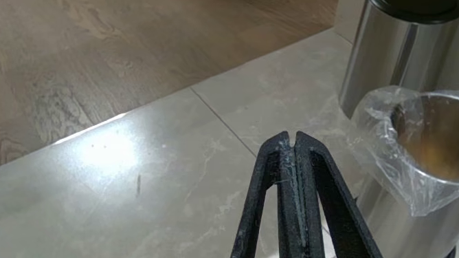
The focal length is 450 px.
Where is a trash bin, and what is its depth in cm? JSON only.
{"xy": [413, 7], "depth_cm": 90.8}
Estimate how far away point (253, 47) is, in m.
1.354
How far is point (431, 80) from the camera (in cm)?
102.5
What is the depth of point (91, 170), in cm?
100.9
